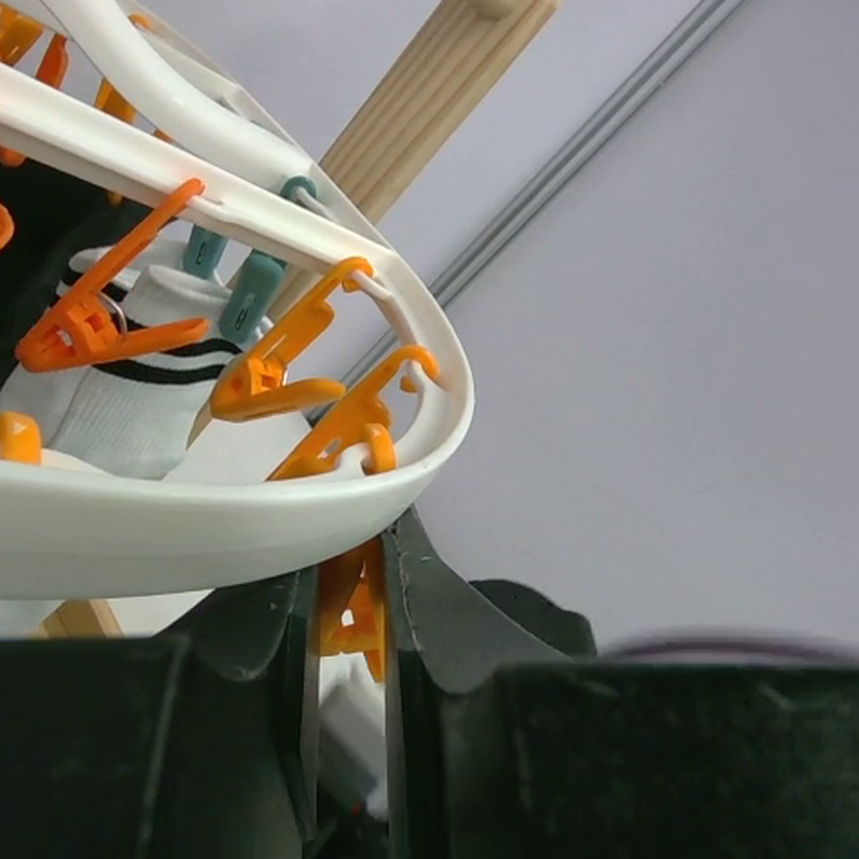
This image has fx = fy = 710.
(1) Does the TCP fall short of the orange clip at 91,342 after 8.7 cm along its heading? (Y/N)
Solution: N
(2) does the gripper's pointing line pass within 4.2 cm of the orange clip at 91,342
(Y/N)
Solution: N
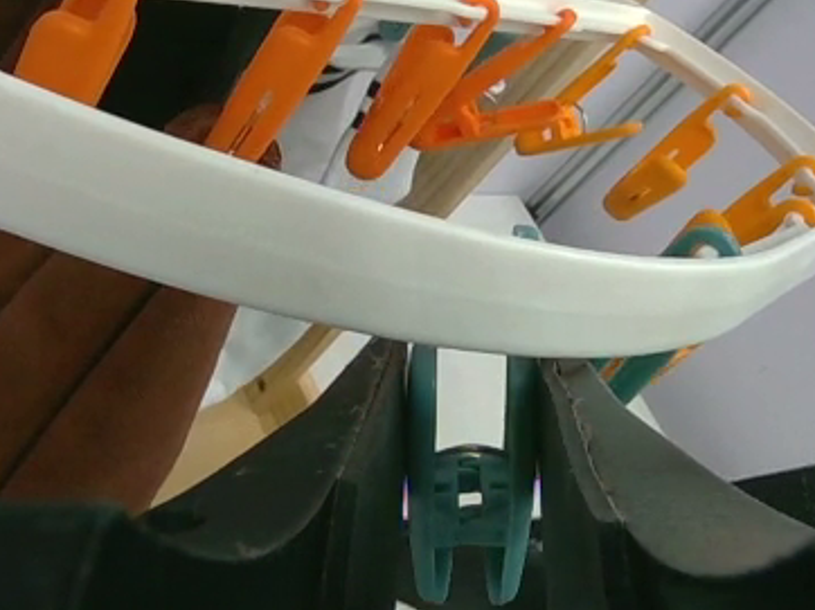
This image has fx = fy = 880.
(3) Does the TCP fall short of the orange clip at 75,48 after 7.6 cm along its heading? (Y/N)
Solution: N
